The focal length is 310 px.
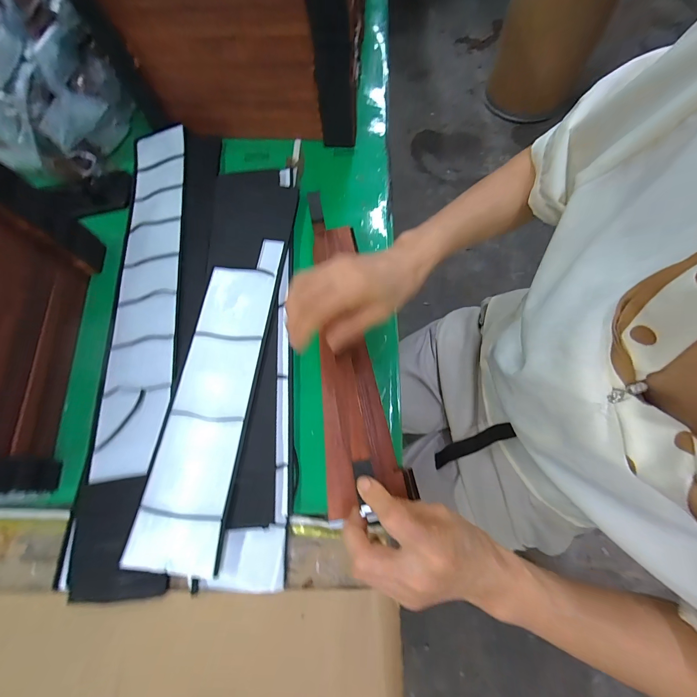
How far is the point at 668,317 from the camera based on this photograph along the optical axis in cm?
15.9

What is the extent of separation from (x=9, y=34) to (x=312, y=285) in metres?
0.57

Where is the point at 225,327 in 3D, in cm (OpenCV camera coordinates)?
(-15.5, -2.7, 39.6)

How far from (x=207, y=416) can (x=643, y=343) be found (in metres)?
0.38

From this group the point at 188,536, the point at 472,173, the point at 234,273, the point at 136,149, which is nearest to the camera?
the point at 188,536

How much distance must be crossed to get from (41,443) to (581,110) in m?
0.60

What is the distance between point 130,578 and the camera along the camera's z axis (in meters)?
0.30

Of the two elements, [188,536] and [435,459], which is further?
[435,459]

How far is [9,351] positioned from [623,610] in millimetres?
612

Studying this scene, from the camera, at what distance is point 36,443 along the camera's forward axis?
13.63 inches

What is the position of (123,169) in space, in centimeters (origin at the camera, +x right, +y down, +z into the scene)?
(-38.0, -30.2, 53.1)

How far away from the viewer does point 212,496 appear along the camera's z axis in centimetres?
32.2

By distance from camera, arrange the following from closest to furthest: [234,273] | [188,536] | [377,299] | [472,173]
[377,299] < [188,536] < [234,273] < [472,173]

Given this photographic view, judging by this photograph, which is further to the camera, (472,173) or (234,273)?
(472,173)

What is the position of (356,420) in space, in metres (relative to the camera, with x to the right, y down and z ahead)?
(0.007, 0.063, 0.277)

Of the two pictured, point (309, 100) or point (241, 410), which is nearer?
point (241, 410)

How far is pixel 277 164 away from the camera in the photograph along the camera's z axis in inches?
20.86

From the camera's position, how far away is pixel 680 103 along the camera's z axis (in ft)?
0.53

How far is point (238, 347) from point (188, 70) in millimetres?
426

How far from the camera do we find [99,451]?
13.88 inches

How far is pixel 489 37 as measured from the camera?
1757mm

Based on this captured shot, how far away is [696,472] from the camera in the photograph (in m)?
0.15

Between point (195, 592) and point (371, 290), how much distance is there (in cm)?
32.9
